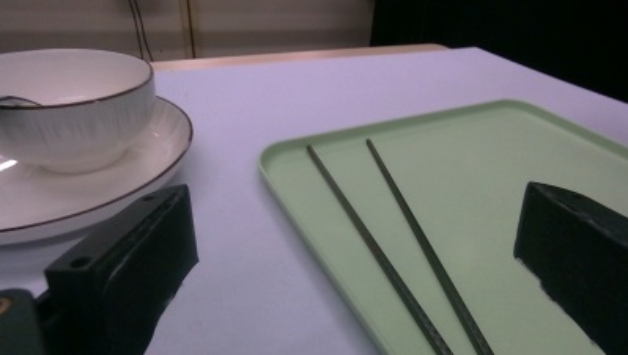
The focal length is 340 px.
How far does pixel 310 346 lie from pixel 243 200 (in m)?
0.119

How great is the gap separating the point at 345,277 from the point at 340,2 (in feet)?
5.702

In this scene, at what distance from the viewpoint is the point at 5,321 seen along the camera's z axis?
0.168 ft

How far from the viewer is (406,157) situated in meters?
0.318

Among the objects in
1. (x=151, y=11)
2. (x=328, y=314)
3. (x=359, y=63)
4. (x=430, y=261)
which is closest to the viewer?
(x=328, y=314)

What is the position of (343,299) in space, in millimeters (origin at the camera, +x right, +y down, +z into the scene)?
(17, 70, 195)

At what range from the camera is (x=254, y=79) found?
0.437m

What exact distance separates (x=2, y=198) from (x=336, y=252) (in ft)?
0.716

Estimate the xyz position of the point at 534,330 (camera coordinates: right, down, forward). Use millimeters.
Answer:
(123, 86, 187)

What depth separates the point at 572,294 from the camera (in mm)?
71

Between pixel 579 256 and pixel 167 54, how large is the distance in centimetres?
159.2

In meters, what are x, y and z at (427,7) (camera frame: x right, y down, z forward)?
(0.412, -0.622, 1.225)

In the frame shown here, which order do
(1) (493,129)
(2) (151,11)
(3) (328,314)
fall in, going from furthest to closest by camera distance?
(2) (151,11)
(1) (493,129)
(3) (328,314)

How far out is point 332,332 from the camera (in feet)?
0.585

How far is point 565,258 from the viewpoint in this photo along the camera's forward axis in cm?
7.3

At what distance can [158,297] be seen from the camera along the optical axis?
0.073m

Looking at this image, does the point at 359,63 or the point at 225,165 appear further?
the point at 359,63

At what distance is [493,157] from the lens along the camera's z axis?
33.5 centimetres

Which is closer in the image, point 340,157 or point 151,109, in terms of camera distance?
point 151,109

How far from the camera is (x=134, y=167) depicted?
0.861ft

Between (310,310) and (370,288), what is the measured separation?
37 millimetres

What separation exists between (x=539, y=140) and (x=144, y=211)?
420 mm

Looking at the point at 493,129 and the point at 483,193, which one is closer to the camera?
the point at 483,193
